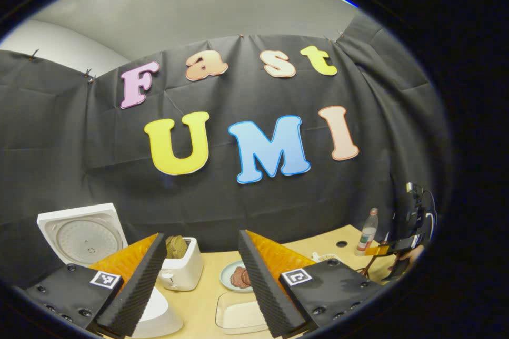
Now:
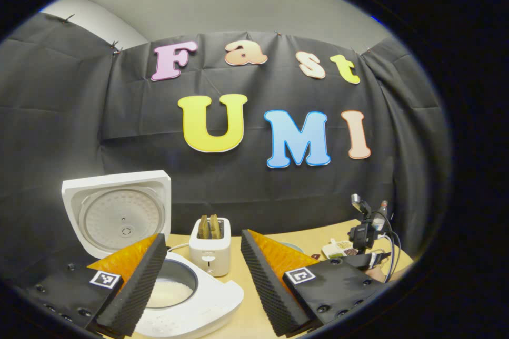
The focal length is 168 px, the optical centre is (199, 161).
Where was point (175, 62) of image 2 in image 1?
[139, 86]
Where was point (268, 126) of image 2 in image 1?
[234, 140]
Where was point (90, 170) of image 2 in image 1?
[79, 198]
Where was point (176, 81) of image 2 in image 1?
[143, 106]
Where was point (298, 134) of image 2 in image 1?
[269, 144]
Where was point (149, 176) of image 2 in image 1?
[98, 209]
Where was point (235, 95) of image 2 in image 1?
[197, 114]
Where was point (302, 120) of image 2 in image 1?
[272, 127]
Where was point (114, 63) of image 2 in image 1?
[89, 93]
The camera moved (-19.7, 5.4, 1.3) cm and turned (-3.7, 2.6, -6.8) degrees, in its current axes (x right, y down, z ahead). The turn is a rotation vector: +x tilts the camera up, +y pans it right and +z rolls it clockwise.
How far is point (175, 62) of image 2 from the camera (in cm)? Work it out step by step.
Same point in image 1: (139, 86)
Lens distortion: too large to triangulate
Depth ≈ 86.7 cm
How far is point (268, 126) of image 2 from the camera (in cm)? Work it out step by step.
Same point in image 1: (234, 140)
Lens distortion: too large to triangulate
Depth ≈ 77.5 cm
